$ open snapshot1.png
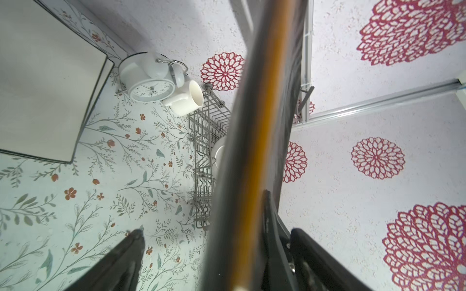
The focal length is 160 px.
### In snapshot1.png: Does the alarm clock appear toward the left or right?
left

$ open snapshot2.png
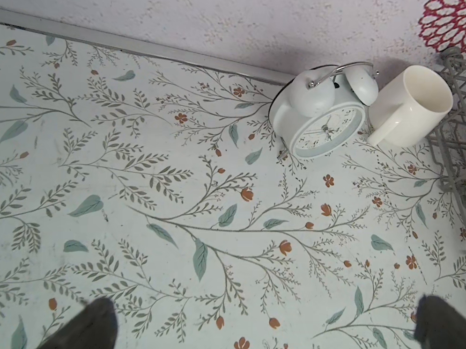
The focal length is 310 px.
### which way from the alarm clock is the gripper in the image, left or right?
left

